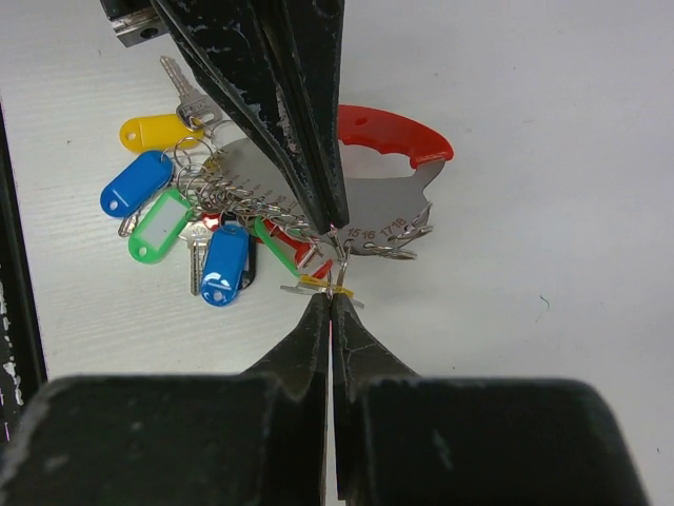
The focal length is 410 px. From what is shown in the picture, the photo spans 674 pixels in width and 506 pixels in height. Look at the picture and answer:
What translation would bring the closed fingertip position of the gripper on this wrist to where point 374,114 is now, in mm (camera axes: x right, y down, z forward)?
(19, -82, 41)

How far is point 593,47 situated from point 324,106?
27.7 centimetres

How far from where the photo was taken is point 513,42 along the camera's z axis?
0.930 ft

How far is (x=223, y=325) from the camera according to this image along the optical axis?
0.801ft

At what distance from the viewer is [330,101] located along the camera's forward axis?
0.380 ft

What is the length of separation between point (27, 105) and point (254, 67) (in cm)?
21.9

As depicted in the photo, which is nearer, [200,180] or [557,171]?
[200,180]

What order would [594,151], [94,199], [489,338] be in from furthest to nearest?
1. [594,151]
2. [489,338]
3. [94,199]

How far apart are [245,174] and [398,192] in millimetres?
80

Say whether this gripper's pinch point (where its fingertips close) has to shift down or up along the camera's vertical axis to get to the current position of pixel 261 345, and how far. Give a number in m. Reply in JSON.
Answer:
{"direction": "down", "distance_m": 0.037}

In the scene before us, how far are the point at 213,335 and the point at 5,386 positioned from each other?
0.115 metres

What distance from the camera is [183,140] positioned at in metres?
0.249

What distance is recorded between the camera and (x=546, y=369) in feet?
0.871

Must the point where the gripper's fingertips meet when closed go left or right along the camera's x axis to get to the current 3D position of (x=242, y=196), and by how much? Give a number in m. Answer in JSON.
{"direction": "left", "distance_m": 0.044}

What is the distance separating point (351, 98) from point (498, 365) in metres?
0.196

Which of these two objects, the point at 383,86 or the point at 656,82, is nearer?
the point at 383,86

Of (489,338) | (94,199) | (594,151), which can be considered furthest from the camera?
(594,151)

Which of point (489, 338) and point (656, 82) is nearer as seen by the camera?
point (489, 338)

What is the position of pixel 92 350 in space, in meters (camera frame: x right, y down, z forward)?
(-0.141, 0.055, 0.235)

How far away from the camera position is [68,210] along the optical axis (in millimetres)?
239

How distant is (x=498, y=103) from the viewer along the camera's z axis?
0.912ft

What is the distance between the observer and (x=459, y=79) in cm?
27.6

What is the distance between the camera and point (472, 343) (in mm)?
261

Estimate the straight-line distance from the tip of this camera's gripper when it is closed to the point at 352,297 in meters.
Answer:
0.106

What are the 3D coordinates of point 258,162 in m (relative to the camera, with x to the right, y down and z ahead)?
(-0.040, -0.046, 0.208)

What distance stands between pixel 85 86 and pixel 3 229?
96 millimetres

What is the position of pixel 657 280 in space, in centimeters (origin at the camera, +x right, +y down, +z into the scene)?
(22.1, 1.8, 28.1)
